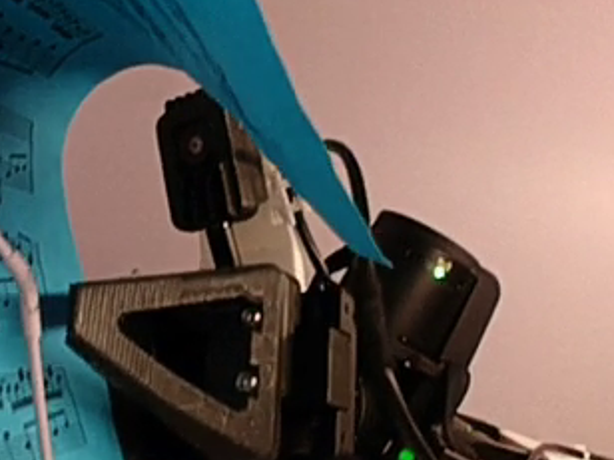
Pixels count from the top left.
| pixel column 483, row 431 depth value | 0.352 meters |
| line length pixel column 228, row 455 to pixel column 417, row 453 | 0.114 meters |
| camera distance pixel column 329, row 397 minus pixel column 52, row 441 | 0.052 meters |
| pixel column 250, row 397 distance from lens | 0.213 meters |
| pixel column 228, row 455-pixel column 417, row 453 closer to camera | pixel column 228, row 455 |
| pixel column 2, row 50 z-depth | 0.175 meters |
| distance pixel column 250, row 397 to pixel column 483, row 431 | 0.189 meters |
